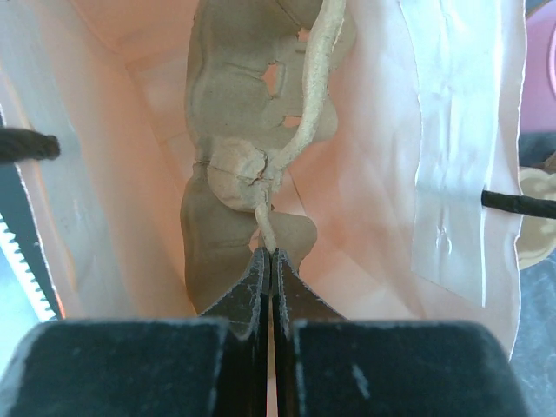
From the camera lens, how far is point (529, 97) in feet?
0.864

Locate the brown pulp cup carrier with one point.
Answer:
(248, 130)

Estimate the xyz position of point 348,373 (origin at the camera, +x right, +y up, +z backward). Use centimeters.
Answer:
(0.7, -1.5, -3.1)

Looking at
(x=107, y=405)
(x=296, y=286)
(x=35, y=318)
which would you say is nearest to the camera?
(x=107, y=405)

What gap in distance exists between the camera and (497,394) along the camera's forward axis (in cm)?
3.0

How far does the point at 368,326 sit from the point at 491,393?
12 millimetres

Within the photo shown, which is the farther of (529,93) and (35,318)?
(35,318)

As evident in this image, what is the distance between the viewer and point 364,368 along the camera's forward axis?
0.031m

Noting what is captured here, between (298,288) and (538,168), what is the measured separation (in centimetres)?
39.5

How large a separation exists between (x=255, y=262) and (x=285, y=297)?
3.4 cm

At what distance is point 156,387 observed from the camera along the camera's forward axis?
0.030m

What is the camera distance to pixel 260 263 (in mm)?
123

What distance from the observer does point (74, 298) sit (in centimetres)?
10.5

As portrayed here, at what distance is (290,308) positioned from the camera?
0.275ft

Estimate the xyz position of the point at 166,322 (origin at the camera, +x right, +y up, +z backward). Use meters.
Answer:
(-0.011, -0.011, -0.034)

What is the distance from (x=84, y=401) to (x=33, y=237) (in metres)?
0.372

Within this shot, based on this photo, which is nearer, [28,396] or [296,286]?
[28,396]

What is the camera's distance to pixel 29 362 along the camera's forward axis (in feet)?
0.104
